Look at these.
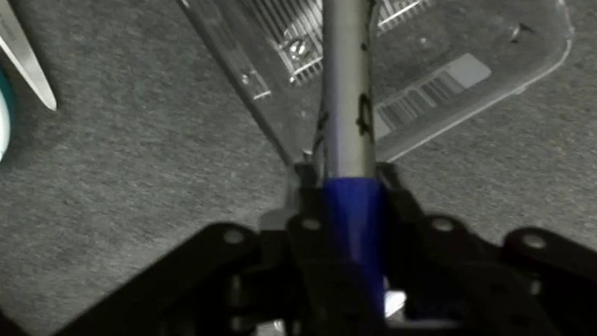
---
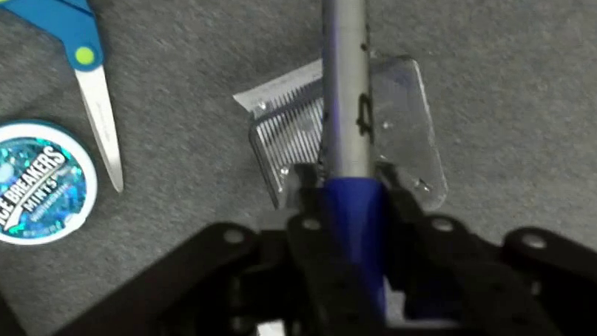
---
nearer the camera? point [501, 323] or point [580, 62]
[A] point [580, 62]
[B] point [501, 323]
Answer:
B
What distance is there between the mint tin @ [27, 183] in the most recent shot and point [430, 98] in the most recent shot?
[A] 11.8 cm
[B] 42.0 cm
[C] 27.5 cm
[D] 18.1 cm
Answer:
C
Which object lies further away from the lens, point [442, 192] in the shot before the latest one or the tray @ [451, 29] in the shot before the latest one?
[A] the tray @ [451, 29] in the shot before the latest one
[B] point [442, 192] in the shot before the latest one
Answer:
B
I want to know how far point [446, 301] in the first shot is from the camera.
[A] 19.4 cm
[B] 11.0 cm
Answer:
B
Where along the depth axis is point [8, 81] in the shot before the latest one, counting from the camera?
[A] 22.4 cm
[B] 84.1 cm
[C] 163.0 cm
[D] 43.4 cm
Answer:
A
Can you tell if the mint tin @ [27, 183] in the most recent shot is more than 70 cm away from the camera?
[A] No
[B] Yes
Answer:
A
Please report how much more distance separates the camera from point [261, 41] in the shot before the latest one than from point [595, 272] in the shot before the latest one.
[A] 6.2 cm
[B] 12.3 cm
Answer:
B
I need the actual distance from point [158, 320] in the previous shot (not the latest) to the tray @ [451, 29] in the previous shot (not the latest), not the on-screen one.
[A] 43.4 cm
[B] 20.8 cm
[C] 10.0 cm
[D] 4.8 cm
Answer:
B
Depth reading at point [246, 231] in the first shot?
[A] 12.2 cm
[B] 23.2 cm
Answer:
A
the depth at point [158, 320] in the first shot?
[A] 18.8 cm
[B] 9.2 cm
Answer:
B
